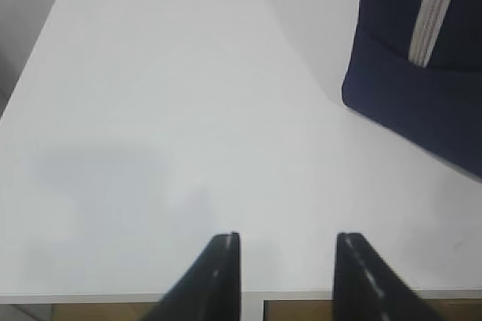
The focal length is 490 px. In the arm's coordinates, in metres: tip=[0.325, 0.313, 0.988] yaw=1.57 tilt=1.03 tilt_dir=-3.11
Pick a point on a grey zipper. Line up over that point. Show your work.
Grey zipper: at (423, 47)
Spot straight below the gripper: below the picture
Error right in the picture ≈ 0.070 m
Error up in the picture ≈ 0.156 m
Picture right, in the arm's axes = (cos(yaw), sin(yaw)) = (cos(1.57), sin(1.57)) = (0.001, 1.000)
Picture up, in the arm's axes = (-sin(yaw), cos(yaw)) = (-1.000, 0.001)
Move = error right * picture right + error up * picture up = 0.070 * (0.001, 1.000) + 0.156 * (-1.000, 0.001) = (-0.156, 0.070) m
Target = tip + move = (0.325, 0.313) + (-0.156, 0.070) = (0.169, 0.383) m
Distance to move = sqrt((-0.156)^2 + 0.070^2) = 0.171 m
Lined up already (within 0.02 m)? 0.171 >= 0.02, so no
